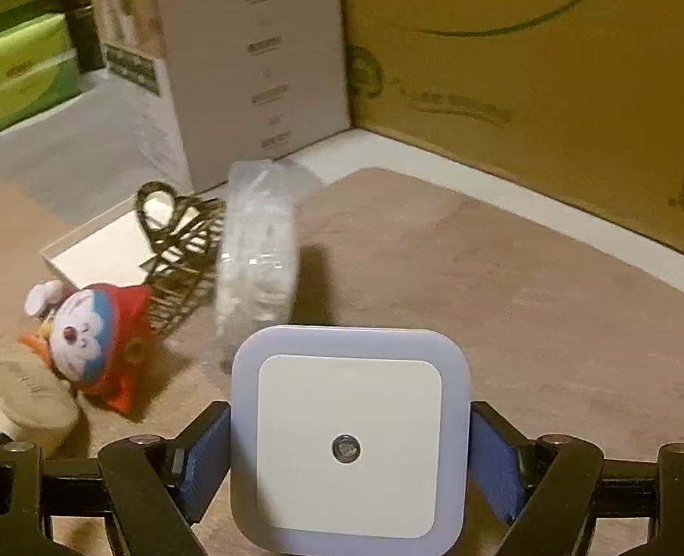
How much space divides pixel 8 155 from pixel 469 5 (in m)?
0.41

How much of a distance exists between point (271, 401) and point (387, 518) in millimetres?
38

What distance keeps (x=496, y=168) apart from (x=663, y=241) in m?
0.11

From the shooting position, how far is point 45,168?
0.42 metres

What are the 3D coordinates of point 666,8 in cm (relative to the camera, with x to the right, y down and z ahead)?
(14.7, -12.3, 20.8)

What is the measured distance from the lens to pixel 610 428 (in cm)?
19.4

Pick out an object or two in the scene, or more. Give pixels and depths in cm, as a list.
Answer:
- mat (618, 359): 22.0 cm
- square night light (349, 447): 12.7 cm

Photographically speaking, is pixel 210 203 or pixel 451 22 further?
pixel 451 22

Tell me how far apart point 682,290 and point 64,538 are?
287mm

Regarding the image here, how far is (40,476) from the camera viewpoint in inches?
3.06

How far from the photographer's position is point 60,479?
0.08 meters

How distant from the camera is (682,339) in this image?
0.731 feet

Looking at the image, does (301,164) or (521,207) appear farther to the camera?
(301,164)

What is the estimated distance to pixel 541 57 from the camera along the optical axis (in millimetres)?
273

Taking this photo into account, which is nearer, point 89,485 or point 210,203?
point 89,485

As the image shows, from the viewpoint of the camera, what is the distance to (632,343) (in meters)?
0.23

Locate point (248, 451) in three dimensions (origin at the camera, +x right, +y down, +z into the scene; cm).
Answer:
(-2.2, 4.1, 12.8)

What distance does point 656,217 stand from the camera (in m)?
0.27
